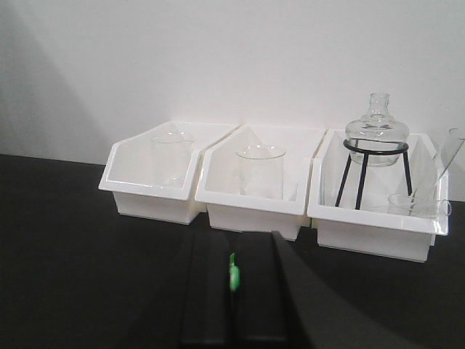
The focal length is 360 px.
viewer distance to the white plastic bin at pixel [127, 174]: 59 cm.
